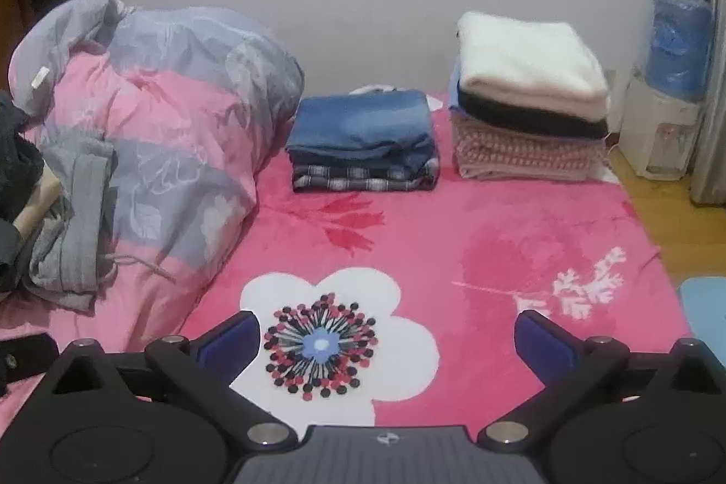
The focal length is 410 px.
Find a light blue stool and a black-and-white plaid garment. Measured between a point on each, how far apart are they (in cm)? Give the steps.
Light blue stool: pixel (725, 312), depth ~ 61.7 cm
Black-and-white plaid garment: pixel (335, 179), depth ~ 63.4 cm
Difference in the image plane ~ 82.1 cm
Depth difference = 63.4 - 61.7 = 1.7 cm
Straight-line distance = sqrt(difference in the image plane**2 + depth difference**2) = sqrt(82.1**2 + 1.7**2) = 82.1 cm
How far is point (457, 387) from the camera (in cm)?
37.3
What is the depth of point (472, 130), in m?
0.59
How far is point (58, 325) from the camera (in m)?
0.34
